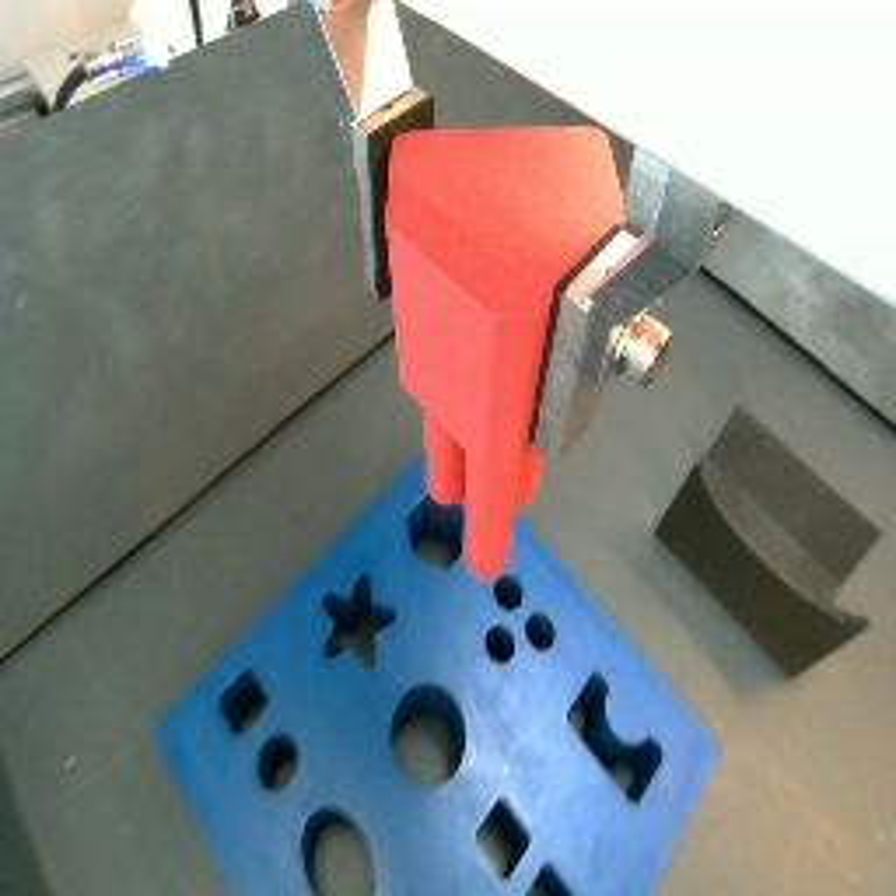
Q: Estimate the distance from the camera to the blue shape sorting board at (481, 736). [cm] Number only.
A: 30.6
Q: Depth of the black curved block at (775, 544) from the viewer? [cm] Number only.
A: 42.5
